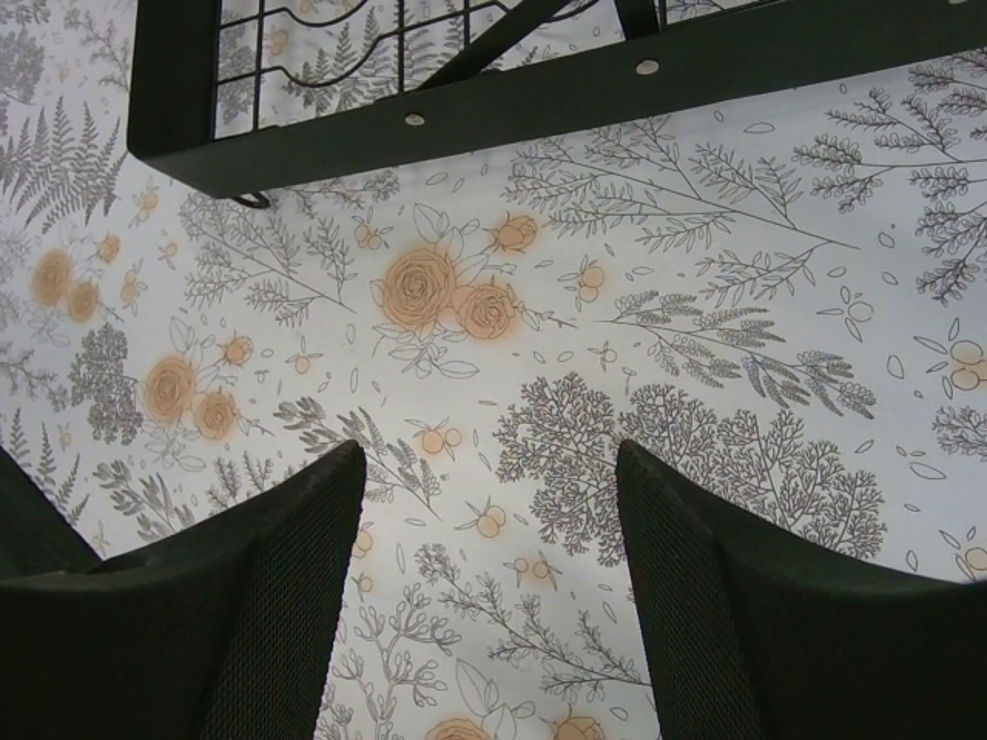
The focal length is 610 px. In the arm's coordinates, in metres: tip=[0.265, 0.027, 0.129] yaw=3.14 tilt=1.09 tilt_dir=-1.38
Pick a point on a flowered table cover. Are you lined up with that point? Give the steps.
Flowered table cover: pixel (737, 285)
Going straight down, the gripper lands at: (591, 469)
Gap right in the picture ≈ 0.063 m
Gap up in the picture ≈ 0.073 m
Picture right, in the arm's axes = (cos(yaw), sin(yaw)) = (cos(3.14), sin(3.14)) = (-1.000, 0.002)
Picture up, in the arm's axes = (-sin(yaw), cos(yaw)) = (-0.002, -1.000)
Move = gap right × picture right + gap up × picture up = 0.063 × (-1.000, 0.002) + 0.073 × (-0.002, -1.000) = (-0.063, -0.073) m
New position = tip + move = (0.265, 0.027) + (-0.063, -0.073) = (0.202, -0.046) m
Distance to move = √((-0.063)² + (-0.073)²) = 0.096 m
Lined up (within 0.02 m)? 0.096 ≥ 0.02, so no
